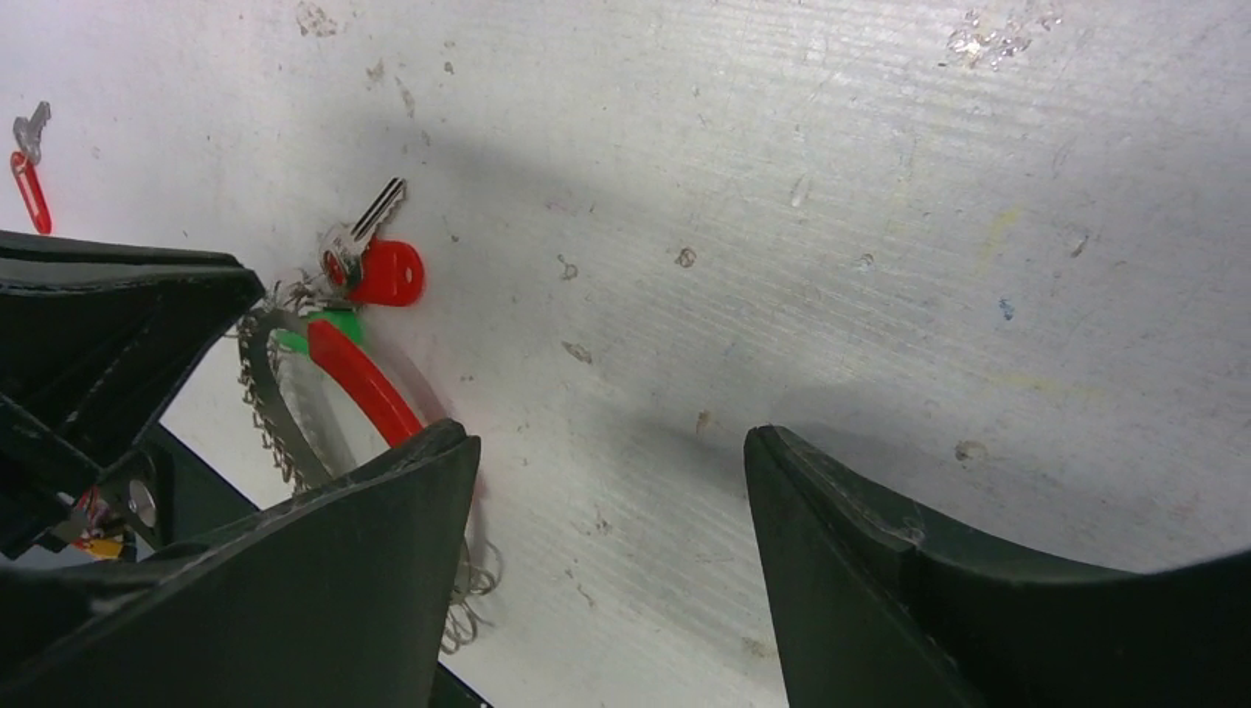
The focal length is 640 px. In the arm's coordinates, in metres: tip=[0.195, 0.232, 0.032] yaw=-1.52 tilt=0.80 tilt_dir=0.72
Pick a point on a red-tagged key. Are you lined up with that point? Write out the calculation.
Red-tagged key: pixel (393, 283)
Where the gripper would land if it went straight down: (667, 396)
Offset right in the image ≈ -0.105 m
Offset up in the image ≈ 0.021 m
Image right, in the arm's axes = (cos(yaw), sin(yaw)) = (cos(-1.52), sin(-1.52)) = (0.051, -0.999)
Image up, in the arm's axes = (-sin(yaw), cos(yaw)) = (0.999, 0.051)
Move = offset right * image right + offset up * image up = -0.105 * (0.051, -0.999) + 0.021 * (0.999, 0.051) = (0.016, 0.106) m
Goal = tip + move = (0.195, 0.232) + (0.016, 0.106) = (0.211, 0.338) m
Length of the move = sqrt(0.016^2 + 0.106^2) = 0.107 m
Lined up (within 0.02 m)? 0.107 >= 0.02, so no
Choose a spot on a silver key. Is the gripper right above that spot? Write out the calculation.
Silver key: pixel (28, 126)
Where the gripper would land if it went straight down: (667, 396)
Offset right in the image ≈ -0.409 m
Offset up in the image ≈ 0.085 m
Image right, in the arm's axes = (cos(yaw), sin(yaw)) = (cos(-1.52), sin(-1.52)) = (0.051, -0.999)
Image up, in the arm's axes = (-sin(yaw), cos(yaw)) = (0.999, 0.051)
Move = offset right * image right + offset up * image up = -0.409 * (0.051, -0.999) + 0.085 * (0.999, 0.051) = (0.064, 0.413) m
Goal = tip + move = (0.195, 0.232) + (0.064, 0.413) = (0.259, 0.645) m
Length of the move = sqrt(0.064^2 + 0.413^2) = 0.418 m
Lined up (within 0.02 m)? 0.418 >= 0.02, so no
